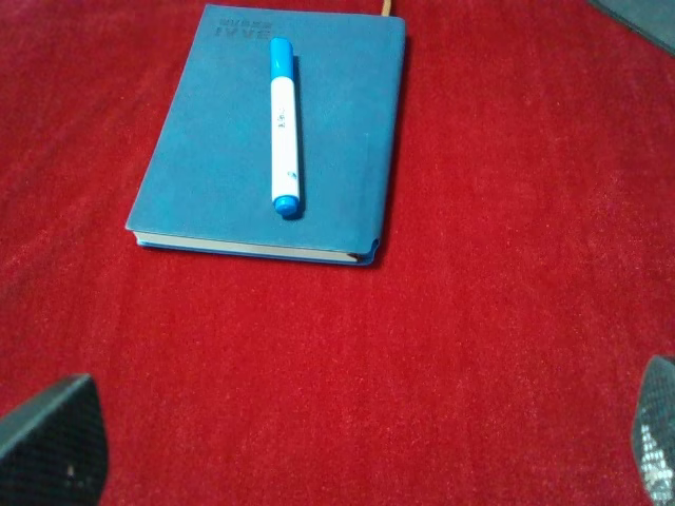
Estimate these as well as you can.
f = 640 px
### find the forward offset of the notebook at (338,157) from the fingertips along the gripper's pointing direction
Around 0.297m to go.

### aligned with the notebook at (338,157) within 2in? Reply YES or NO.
YES

